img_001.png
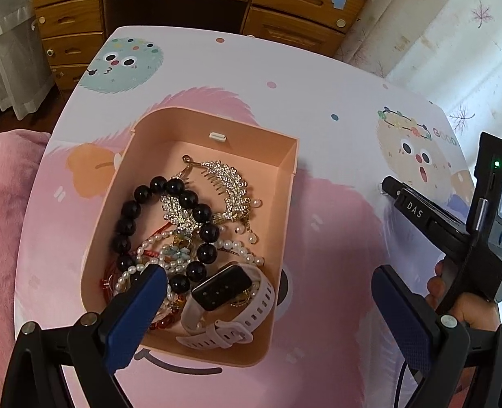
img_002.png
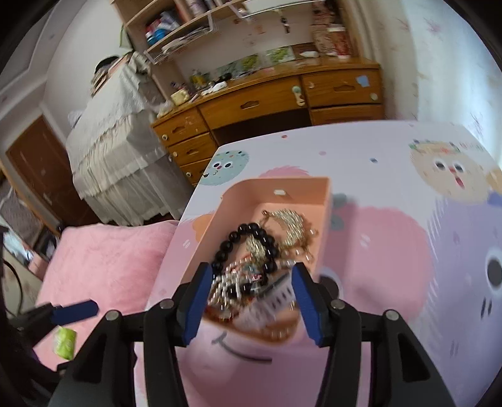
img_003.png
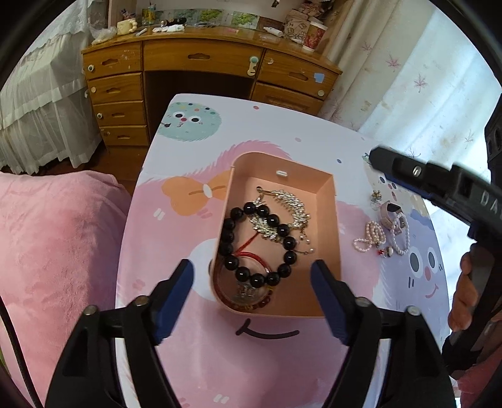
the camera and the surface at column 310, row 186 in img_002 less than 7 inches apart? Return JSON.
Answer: {"result": false}
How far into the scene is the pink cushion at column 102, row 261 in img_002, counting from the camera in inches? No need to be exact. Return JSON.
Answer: {"result_in": 22}
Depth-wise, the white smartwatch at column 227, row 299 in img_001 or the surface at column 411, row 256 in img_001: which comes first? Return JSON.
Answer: {"result": "white smartwatch at column 227, row 299 in img_001"}
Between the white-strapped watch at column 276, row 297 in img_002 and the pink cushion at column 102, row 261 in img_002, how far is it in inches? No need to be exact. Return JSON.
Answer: {"result_in": 30}
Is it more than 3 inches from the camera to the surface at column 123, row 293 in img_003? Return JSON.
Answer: {"result": true}
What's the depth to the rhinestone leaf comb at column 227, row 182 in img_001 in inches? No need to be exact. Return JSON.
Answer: {"result_in": 8}
